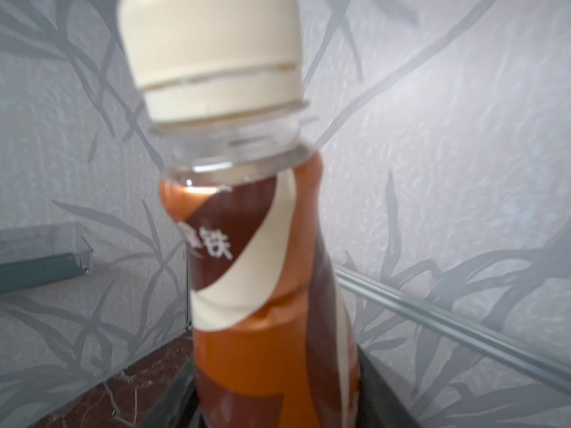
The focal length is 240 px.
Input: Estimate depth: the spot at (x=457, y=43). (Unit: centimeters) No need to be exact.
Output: 36
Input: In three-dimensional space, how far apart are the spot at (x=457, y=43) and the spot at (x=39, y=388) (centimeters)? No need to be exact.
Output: 107
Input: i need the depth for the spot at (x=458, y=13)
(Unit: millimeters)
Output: 352
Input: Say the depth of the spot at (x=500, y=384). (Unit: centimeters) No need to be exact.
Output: 39
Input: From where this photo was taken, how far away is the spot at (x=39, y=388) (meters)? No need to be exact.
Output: 0.56
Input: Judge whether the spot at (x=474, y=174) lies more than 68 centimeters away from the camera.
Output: no
